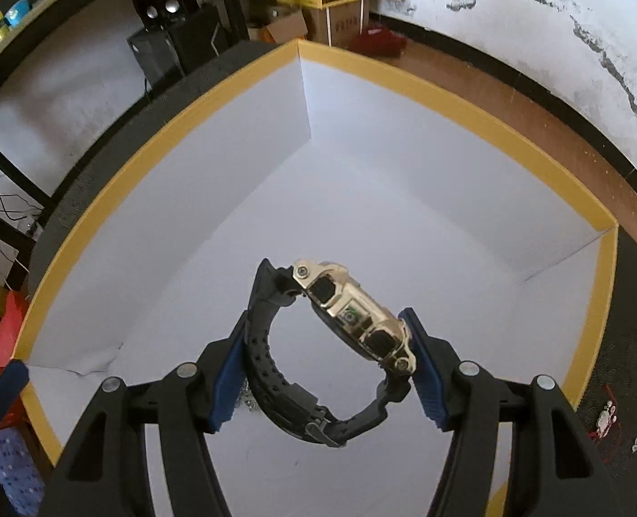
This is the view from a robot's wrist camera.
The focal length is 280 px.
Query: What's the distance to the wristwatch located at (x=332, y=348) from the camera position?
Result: roughly 17.9 centimeters
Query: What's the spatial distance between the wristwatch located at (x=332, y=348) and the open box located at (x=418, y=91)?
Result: roughly 16.8 centimeters
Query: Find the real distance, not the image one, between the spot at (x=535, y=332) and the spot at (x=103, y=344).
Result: roughly 30.6 centimeters
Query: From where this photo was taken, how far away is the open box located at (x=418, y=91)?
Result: roughly 12.6 centimeters
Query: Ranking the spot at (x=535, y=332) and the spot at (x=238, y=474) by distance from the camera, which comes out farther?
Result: the spot at (x=238, y=474)
